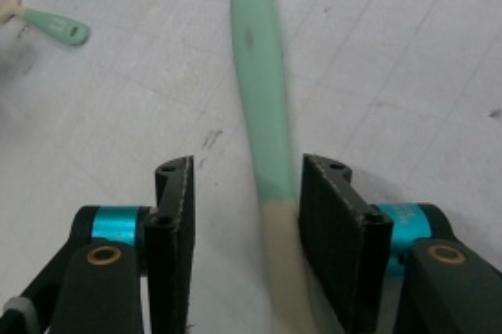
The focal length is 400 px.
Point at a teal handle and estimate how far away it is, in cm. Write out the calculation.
Pixel: (258, 52)
Edge pixels: (239, 84), (284, 78)
Span in the image = √((284 − 239)² + (84 − 78)²) = 45 px
Physical span ≈ 1.6 cm
Depth = focal length × physical span / span in the image = 400 × 1.6 / 45 = 14.2 cm
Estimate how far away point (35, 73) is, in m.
0.260
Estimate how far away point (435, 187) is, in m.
0.094
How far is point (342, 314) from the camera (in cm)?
7.5
